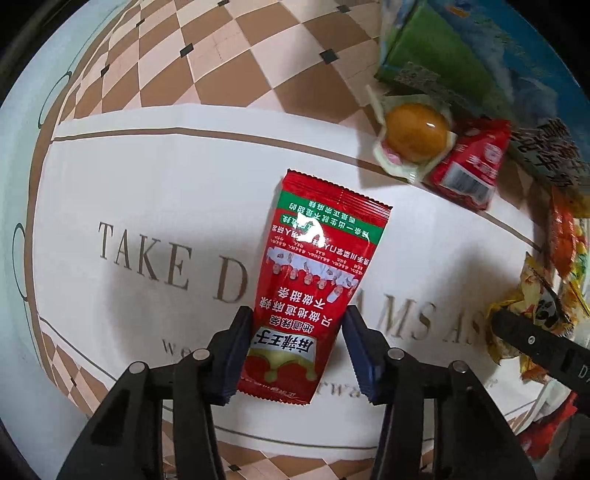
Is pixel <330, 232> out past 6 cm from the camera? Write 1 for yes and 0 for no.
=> 1
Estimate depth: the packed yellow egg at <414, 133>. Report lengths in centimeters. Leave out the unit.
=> 10.2
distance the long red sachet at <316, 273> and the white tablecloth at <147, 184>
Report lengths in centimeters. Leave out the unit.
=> 11.6
